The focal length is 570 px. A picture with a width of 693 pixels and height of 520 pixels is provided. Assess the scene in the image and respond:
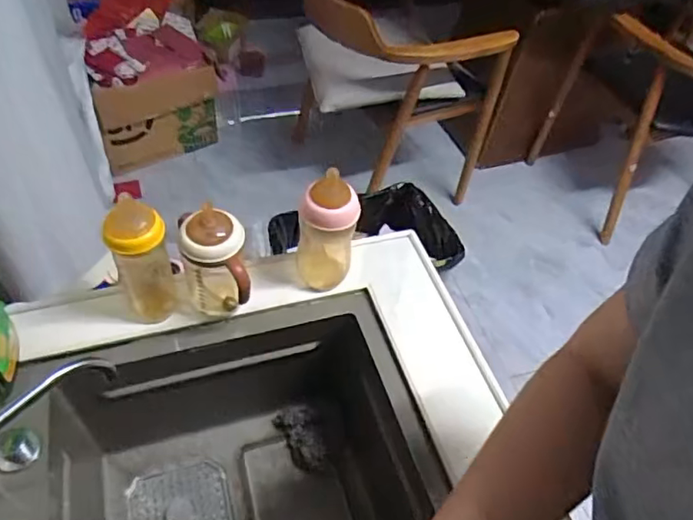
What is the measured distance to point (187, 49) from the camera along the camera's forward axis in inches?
73.78

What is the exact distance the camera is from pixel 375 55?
4.800 ft

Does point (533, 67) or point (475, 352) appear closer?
point (475, 352)

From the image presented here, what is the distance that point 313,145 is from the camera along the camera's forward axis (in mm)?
2160

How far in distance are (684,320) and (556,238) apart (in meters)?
1.698

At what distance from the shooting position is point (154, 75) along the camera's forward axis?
1783 millimetres

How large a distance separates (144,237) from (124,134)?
4.255 feet

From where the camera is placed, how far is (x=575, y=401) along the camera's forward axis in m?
0.433

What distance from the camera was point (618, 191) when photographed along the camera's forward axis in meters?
1.858

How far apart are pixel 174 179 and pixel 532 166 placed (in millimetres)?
1259

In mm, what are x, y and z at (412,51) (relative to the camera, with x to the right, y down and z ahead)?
(164, -522, 1397)

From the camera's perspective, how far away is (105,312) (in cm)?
66.5

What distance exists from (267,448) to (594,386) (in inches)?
19.50

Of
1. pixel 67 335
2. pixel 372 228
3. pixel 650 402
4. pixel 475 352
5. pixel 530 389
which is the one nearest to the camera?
pixel 650 402

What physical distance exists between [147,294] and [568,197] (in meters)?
1.659

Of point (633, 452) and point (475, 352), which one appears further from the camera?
point (475, 352)

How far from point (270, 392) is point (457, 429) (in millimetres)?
248

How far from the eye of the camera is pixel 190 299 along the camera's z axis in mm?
668

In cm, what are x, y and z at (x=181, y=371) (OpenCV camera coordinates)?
(-19.9, 13.3, 68.0)

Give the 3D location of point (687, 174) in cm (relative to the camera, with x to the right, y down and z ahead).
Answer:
(121.3, -30.9, 205.6)

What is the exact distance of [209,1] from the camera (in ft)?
7.702

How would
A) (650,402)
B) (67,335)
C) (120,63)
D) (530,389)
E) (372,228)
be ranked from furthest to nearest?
1. (120,63)
2. (372,228)
3. (67,335)
4. (530,389)
5. (650,402)

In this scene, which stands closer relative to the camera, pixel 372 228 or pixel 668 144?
pixel 372 228
